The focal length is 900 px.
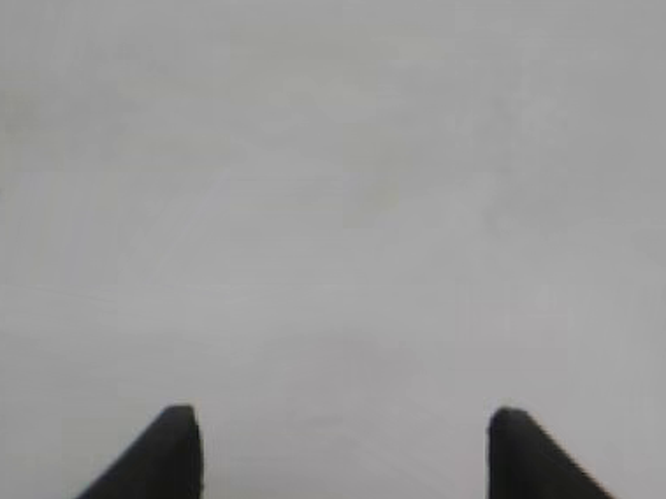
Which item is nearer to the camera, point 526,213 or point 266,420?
point 266,420

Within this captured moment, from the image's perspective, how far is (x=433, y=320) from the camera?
400 millimetres

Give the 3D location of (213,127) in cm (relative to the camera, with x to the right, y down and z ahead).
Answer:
(-6.4, -6.5, 48.1)

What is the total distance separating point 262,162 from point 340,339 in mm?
117

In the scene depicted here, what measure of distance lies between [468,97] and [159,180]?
0.173 metres

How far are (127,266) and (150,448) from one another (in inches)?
12.77

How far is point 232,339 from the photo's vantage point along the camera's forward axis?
0.394 meters

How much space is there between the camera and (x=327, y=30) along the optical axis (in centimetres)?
53.3

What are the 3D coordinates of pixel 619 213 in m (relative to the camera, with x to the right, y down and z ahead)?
(0.140, -0.018, 0.438)

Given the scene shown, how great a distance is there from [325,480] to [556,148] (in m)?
0.219

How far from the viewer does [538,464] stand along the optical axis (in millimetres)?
103

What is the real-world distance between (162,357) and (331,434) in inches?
3.21

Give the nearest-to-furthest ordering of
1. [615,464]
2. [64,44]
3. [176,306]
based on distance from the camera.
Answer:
[615,464] < [176,306] < [64,44]

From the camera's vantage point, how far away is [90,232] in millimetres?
436

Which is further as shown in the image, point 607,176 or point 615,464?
point 607,176

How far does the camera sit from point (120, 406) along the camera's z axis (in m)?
0.374

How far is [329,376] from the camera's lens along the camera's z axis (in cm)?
38.2

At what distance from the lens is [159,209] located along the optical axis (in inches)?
17.49

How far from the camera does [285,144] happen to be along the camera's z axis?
0.472 metres

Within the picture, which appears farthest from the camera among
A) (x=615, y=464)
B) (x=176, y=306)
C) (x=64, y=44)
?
(x=64, y=44)

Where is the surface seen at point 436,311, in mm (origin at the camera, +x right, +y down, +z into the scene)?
(46, 28, 403)

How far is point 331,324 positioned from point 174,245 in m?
0.088
